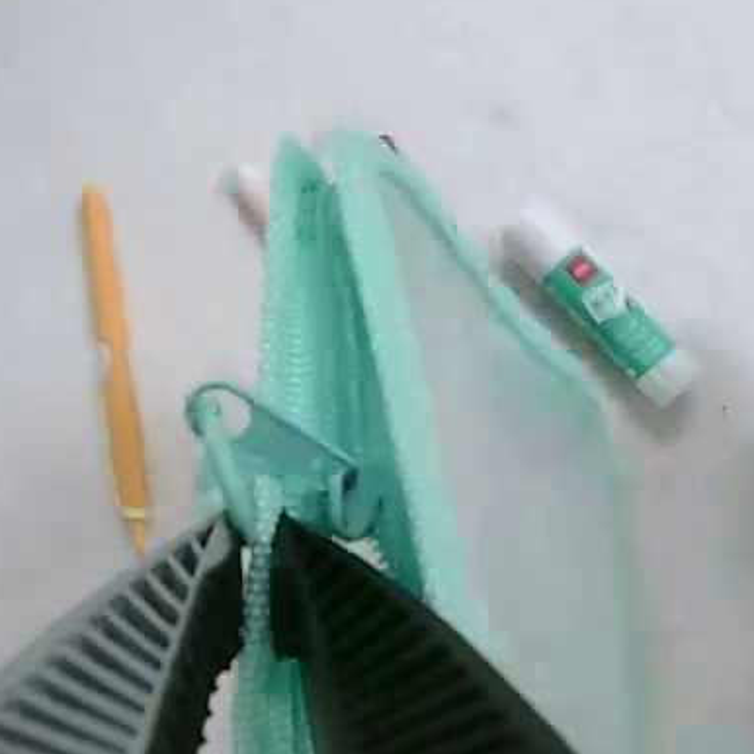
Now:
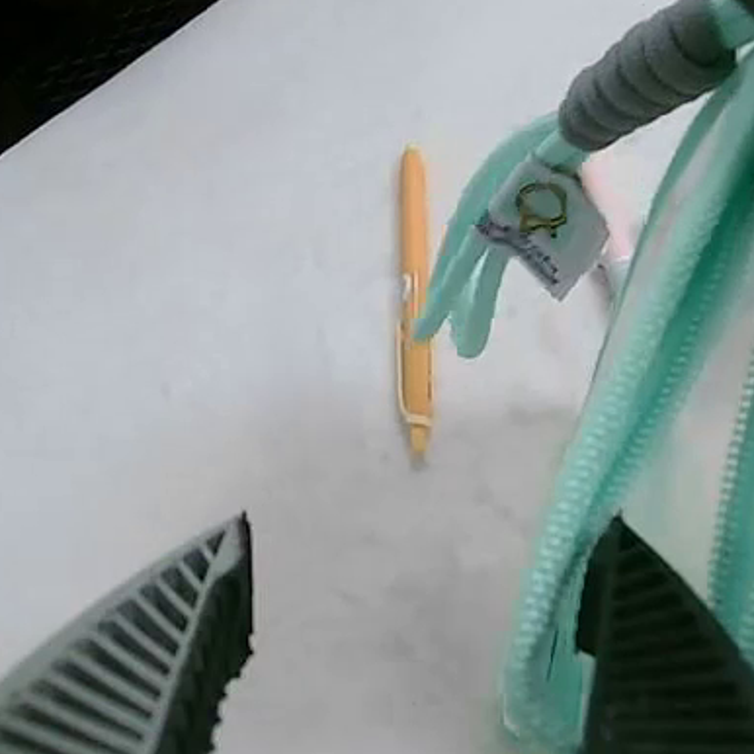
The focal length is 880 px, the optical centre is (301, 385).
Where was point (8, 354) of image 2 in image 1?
out of view
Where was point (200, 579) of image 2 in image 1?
on the gripper
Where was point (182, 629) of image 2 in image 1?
on the gripper
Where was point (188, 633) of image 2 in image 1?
on the gripper
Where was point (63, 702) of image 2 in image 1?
on the gripper
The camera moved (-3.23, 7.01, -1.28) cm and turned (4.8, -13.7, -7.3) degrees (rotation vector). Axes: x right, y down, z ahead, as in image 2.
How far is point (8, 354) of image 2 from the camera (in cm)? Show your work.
In image 1: out of view, so can't triangulate
Depth by eye ≈ 41.9 cm
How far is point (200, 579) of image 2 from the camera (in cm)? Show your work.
In image 1: it moves with the camera, so can't triangulate
Depth by eye ≈ 11.7 cm
